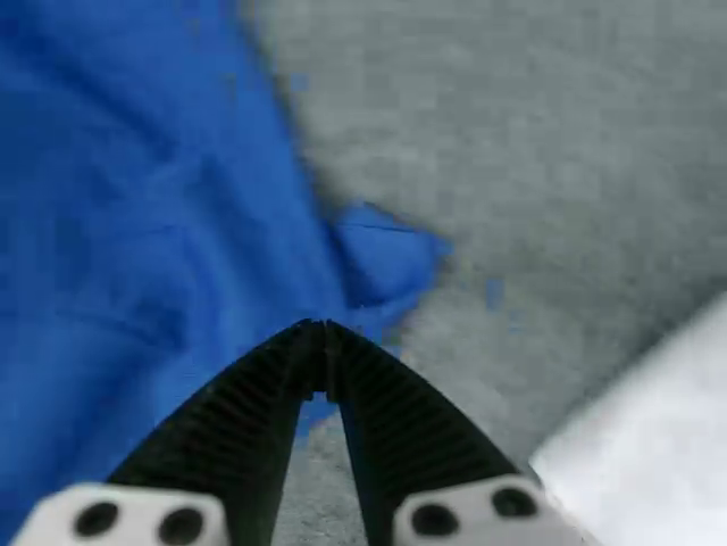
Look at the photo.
### nearer the camera? the point at (x=616, y=362) or the point at (x=324, y=138)
the point at (x=324, y=138)

### nearer the camera? the point at (x=602, y=446) or the point at (x=342, y=101)
the point at (x=342, y=101)

### what is distance of the point at (x=393, y=180) to the camera
19.7 cm

